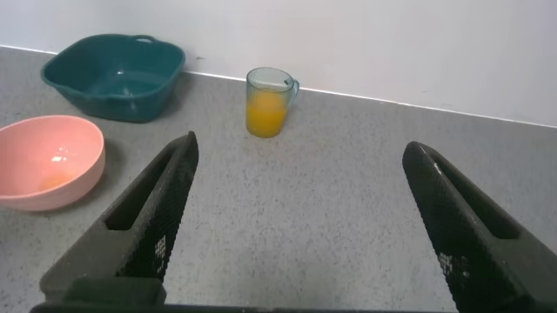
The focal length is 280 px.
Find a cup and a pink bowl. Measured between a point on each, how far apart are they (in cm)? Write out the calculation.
Cup: pixel (268, 103), depth ≈ 48.6 cm
Pink bowl: pixel (49, 161), depth ≈ 41.2 cm
Difference in the image plane ≈ 33.7 cm
Depth difference = 48.6 - 41.2 = 7.4 cm
Distance = √(difference in the image plane² + depth difference²) = √(33.7² + 7.4²) = 34.5 cm
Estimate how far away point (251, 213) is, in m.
0.427
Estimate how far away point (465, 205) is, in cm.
8.6
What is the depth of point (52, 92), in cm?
55.7
